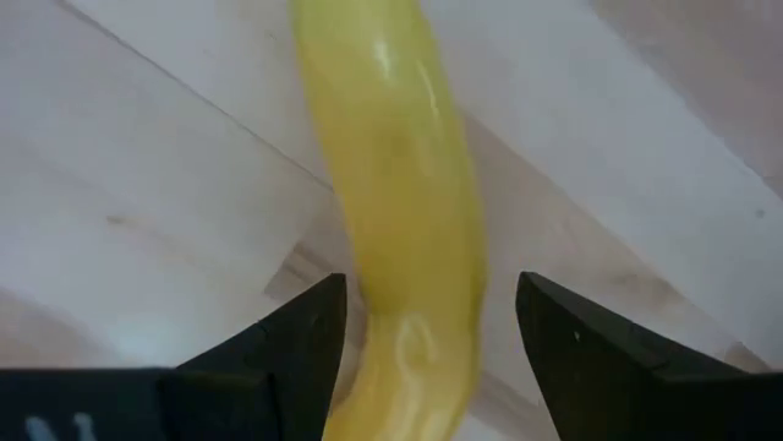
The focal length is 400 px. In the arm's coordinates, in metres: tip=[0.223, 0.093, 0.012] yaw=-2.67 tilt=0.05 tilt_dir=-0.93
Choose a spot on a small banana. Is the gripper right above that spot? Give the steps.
Small banana: pixel (398, 184)
Going straight down, the gripper lands at: (430, 275)
Error right in the image ~ -0.011 m
Error up in the image ~ 0.027 m
Image right, in the arm's axes = (cos(yaw), sin(yaw)) = (cos(-2.67), sin(-2.67)) = (-0.891, -0.454)
Image up, in the arm's axes = (-sin(yaw), cos(yaw)) = (0.454, -0.891)
Move = error right * image right + error up * image up = -0.011 * (-0.891, -0.454) + 0.027 * (0.454, -0.891) = (0.022, -0.019) m
Target = tip + move = (0.223, 0.093) + (0.022, -0.019) = (0.245, 0.074) m
Distance to move = sqrt(0.022**2 + (-0.019)**2) = 0.029 m
Lined up (within 0.02 m)? 0.029 >= 0.02, so no
